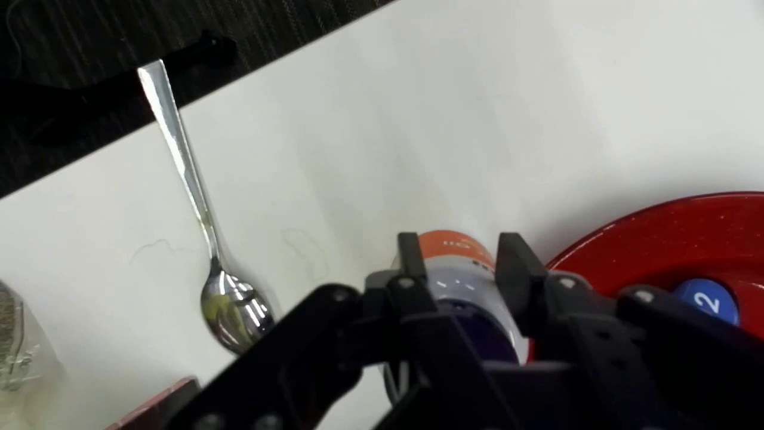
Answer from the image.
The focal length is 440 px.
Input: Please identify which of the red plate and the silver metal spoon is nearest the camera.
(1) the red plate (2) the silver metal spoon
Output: (1) the red plate
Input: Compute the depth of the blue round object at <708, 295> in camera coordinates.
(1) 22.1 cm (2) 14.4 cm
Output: (1) 22.1 cm
